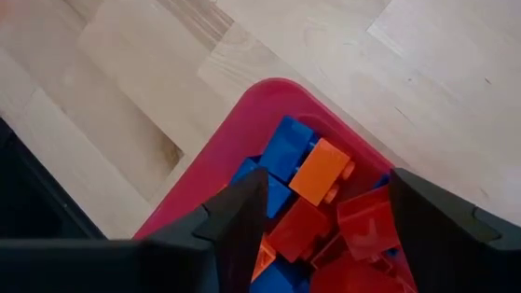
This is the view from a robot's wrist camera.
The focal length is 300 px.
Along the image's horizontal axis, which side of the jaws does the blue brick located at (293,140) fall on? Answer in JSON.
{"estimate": "left"}
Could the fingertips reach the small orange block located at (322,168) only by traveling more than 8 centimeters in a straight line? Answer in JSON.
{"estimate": false}
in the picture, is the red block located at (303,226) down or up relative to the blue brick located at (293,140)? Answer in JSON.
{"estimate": "down"}
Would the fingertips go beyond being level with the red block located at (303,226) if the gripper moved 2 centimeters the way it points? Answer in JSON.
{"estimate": false}
